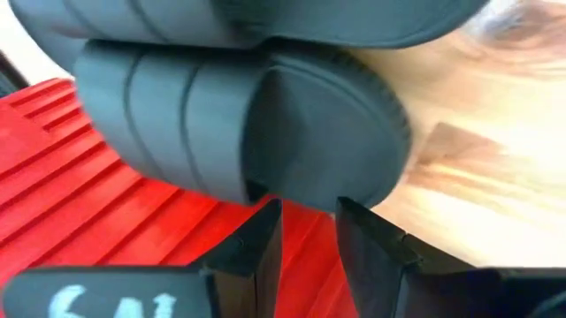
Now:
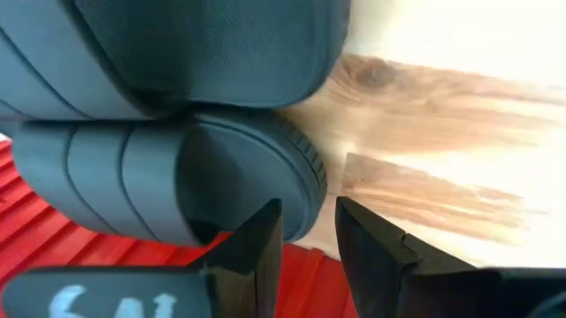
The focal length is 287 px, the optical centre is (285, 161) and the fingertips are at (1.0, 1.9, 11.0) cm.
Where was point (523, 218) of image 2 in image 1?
out of view
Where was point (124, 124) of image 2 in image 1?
[195, 55]
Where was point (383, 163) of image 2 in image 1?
[481, 139]
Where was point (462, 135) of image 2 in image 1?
out of view
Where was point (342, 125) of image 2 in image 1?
[443, 87]
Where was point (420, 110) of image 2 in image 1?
[560, 75]
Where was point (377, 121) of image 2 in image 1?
[493, 85]
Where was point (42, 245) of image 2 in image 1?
[82, 185]
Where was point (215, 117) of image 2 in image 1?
[296, 60]
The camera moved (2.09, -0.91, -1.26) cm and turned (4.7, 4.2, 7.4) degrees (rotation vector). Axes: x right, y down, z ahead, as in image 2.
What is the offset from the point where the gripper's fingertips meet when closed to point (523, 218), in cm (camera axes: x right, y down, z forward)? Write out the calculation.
In image 1: out of view, so can't triangulate
Estimated depth ≈ 11.0 cm
Right of the camera ≈ 9.3 cm
Down from the camera ≈ 2.2 cm
From the fingertips = (right, down, depth) - fingertips = (9.3, 2.2, 11.0) - (1.0, 1.9, 11.0) = (8.3, 0.3, 0.0) cm
Between the fingers? no
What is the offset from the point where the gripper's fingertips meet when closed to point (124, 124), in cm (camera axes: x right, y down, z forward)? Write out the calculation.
In image 1: (195, 55)
Lens distortion: small
Without the rotation = (195, 55) rotated by (-4.7, -4.2, -7.4) degrees = (162, 92)
Disparity in x = 162 - 124 = 38 px
Pixels from centre = 162 - 285 = -123 px
Depth = (focal length * move right - pixels from centre * move ahead) / disparity = (287 * 2.09 - (-123) * (-1.26)) / 38 = (599.83 - 154.98) / 38 = 444.85 / 38 = 11.7 cm
Right of the camera = (x - centre x) * depth / focal length = (124 - 285) * 11.7 / 287 = -6.6 cm
Down from the camera = (y - centre y) * depth / focal length = (124 - 161) * 11.7 / 287 = -1.5 cm
From the fingertips = (right, down, depth) - fingertips = (-6.6, -1.5, 11.7) - (1.0, 1.9, 11.0) = (-7.6, -3.4, 0.7) cm
Between the fingers? no
